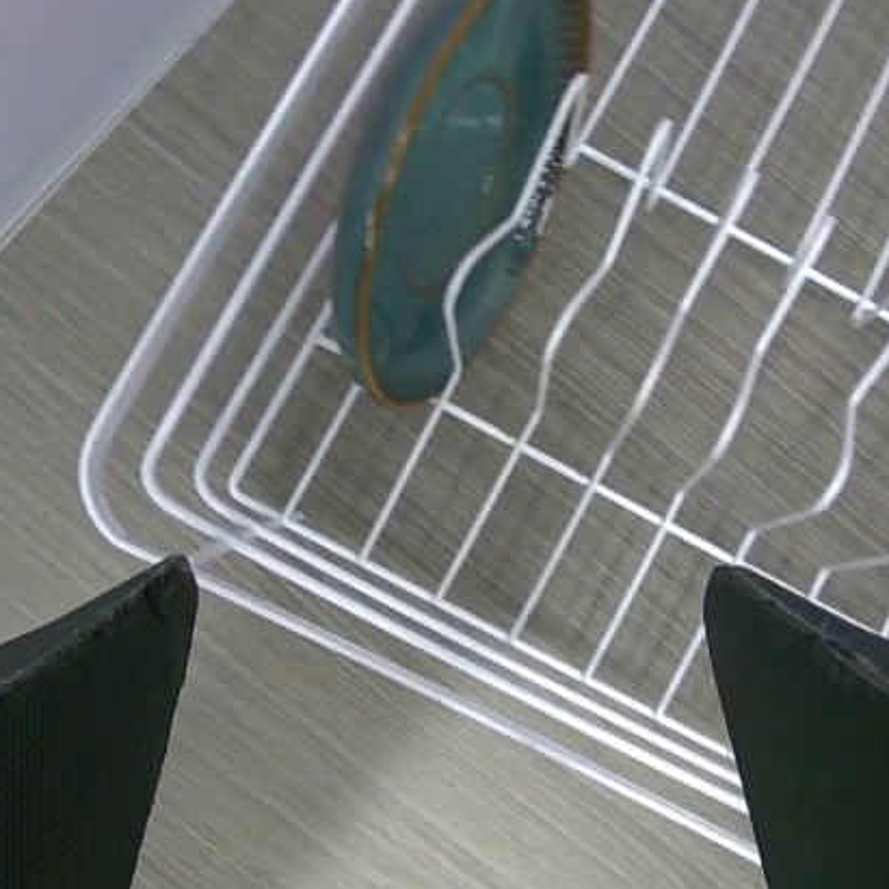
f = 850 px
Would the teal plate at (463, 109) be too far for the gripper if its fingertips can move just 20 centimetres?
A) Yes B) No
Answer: B
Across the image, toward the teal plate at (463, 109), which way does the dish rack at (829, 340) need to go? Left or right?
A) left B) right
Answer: A
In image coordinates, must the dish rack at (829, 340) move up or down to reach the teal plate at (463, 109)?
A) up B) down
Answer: A
